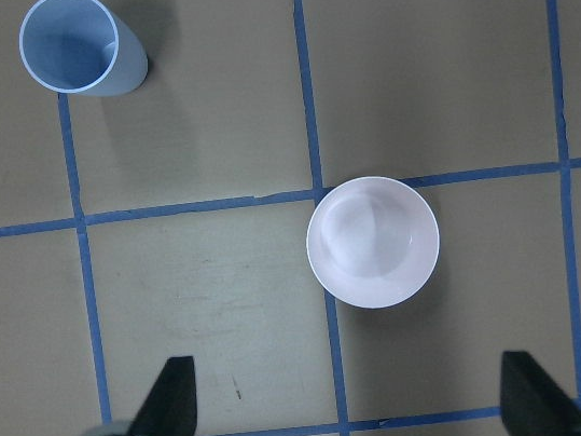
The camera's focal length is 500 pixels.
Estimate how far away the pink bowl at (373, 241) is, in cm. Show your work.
True size: about 12.0 cm
Opposite edges: (326, 195), (420, 289)
Size in the image = sqrt((420 - 326)^2 + (289 - 195)^2) = 133 px
Distance = focal length * true size / size in the image = 500 * 12.0 / 133 = 45.1 cm
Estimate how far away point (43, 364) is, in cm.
50.9
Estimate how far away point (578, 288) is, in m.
0.492
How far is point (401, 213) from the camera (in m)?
0.482
